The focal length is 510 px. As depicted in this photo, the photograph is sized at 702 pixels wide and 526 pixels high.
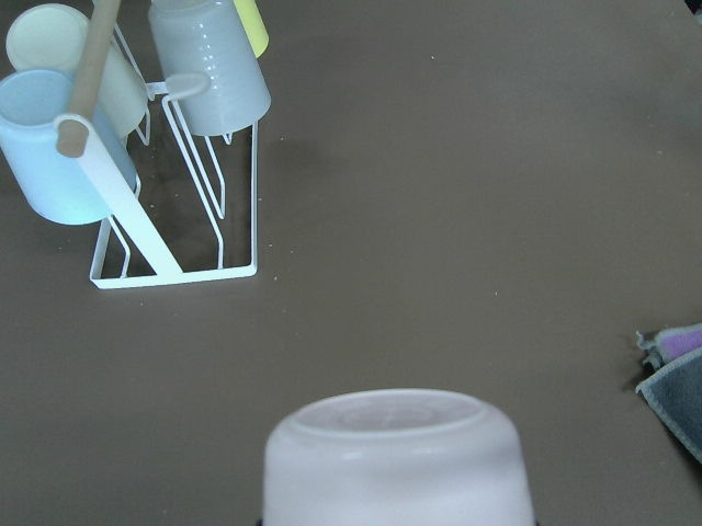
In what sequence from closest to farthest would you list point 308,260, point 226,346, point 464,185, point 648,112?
1. point 226,346
2. point 308,260
3. point 464,185
4. point 648,112

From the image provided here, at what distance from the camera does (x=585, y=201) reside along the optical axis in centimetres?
43.9

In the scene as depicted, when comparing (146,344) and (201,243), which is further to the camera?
(201,243)

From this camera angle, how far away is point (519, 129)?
1.588 ft

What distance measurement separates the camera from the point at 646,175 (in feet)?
1.478

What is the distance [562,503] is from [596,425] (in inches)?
2.29

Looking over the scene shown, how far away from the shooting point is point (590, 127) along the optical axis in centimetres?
48.2

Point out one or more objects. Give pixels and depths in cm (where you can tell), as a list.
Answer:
- pink cup (400, 454)
- cup holder (177, 269): 40.0 cm

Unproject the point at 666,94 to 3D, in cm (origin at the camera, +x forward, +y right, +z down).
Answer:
(50.0, 31.1, -16.5)

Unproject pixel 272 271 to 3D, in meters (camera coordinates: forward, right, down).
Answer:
(0.416, -0.065, 0.008)

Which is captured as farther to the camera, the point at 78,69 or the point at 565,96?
the point at 565,96

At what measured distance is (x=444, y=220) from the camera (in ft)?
1.427

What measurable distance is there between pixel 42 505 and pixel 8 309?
16.0 cm

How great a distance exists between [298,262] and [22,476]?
0.243 metres

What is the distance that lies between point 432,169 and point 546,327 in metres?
0.173

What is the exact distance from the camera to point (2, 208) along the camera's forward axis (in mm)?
457

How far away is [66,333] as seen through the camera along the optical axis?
39.4cm

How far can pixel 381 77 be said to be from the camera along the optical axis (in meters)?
0.529
